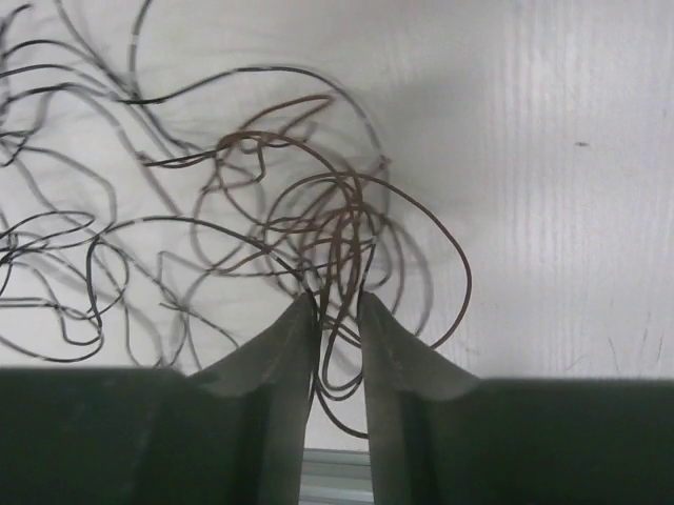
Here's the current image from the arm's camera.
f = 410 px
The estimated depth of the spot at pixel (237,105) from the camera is 0.186 m.
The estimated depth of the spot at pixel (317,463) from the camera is 0.289 m.
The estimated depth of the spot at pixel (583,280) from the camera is 0.183 m.
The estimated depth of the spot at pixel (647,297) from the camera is 0.179 m.
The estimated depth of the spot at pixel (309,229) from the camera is 0.202 m.
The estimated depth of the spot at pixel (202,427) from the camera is 0.039 m.
